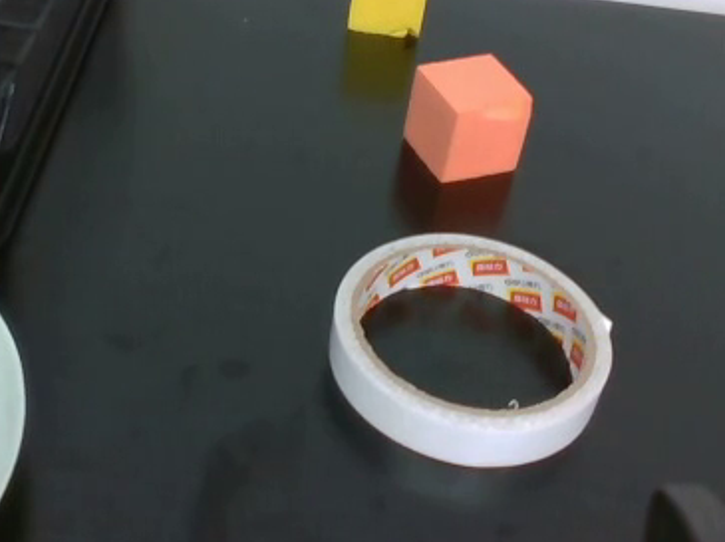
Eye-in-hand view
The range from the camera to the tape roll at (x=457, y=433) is 0.389 metres.
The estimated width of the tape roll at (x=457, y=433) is 0.092 metres.
